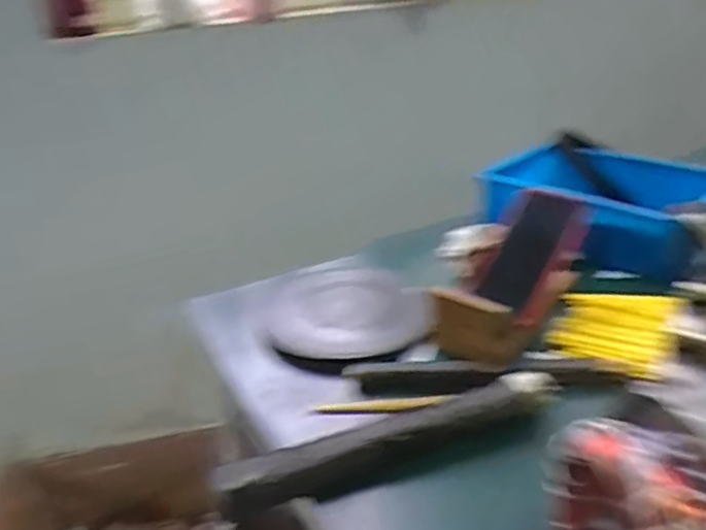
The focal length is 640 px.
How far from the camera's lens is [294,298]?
75.1 centimetres

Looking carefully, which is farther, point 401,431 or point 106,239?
point 106,239

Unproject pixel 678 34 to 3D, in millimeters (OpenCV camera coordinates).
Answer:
(877, -620, 1727)

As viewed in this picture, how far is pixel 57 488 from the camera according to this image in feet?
3.305

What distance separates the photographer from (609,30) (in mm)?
1659

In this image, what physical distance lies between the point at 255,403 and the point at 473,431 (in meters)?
0.208

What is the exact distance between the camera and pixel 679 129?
6.259 feet

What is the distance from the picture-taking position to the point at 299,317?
28.73 inches

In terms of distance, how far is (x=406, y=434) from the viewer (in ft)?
1.696

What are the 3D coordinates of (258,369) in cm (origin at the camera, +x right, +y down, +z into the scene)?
(-9.5, 10.5, 64.3)

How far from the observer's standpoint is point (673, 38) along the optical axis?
1731 mm

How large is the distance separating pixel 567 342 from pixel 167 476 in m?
0.725

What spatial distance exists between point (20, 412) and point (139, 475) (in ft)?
0.690

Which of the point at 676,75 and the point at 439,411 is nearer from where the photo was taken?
the point at 439,411

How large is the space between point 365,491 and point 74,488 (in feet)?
2.313

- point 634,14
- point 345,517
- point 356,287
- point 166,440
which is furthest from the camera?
point 634,14

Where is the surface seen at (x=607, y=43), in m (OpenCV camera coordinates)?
(0.668, -0.580, 1.684)

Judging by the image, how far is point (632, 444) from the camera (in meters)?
0.343

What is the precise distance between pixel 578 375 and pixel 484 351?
96mm

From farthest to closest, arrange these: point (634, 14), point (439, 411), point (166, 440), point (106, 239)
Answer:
point (634, 14) → point (106, 239) → point (166, 440) → point (439, 411)

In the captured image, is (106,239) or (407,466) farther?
(106,239)

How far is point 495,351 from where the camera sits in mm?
633

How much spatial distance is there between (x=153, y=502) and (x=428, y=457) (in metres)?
0.737
